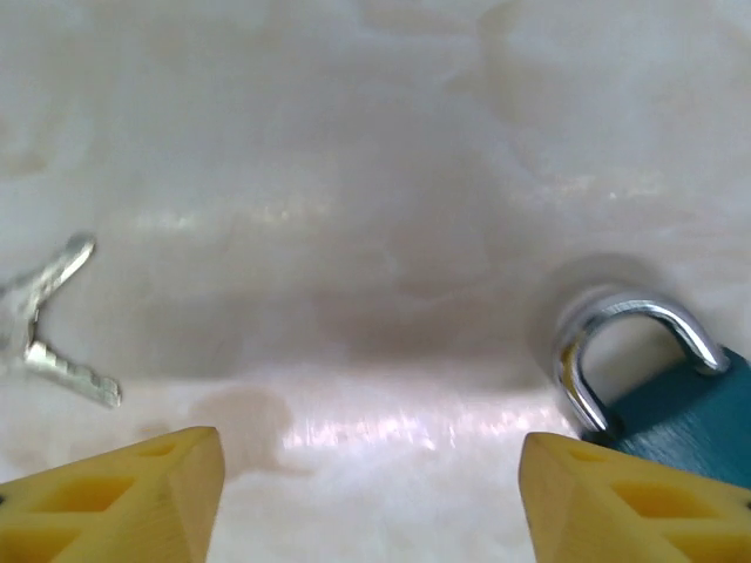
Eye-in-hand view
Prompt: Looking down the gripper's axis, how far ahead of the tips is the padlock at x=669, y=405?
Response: around 0.9cm

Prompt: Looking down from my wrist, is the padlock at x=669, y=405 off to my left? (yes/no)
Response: no

